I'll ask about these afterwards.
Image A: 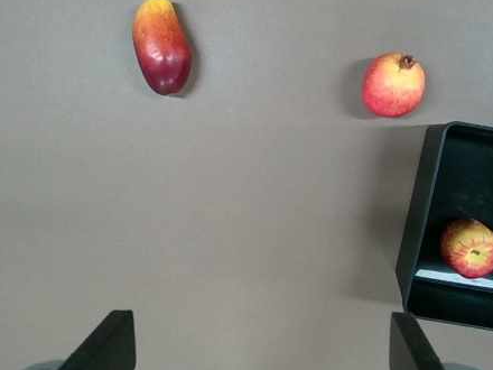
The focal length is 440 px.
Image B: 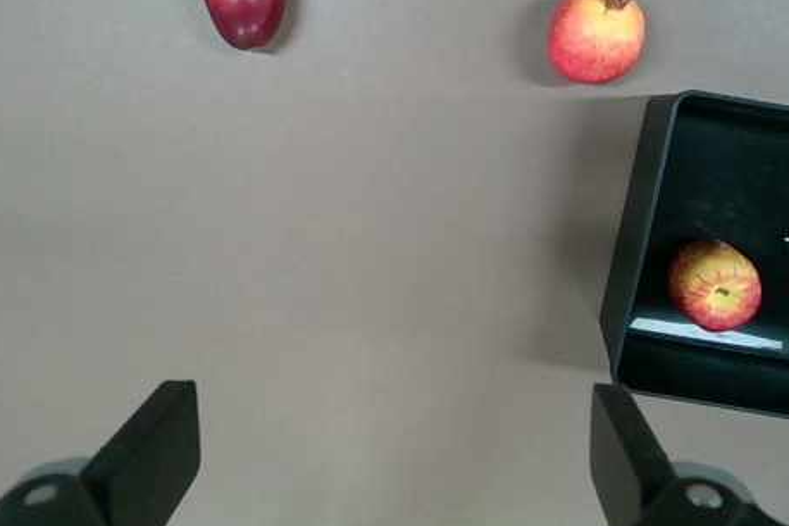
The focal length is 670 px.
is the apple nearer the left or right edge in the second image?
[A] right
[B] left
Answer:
A
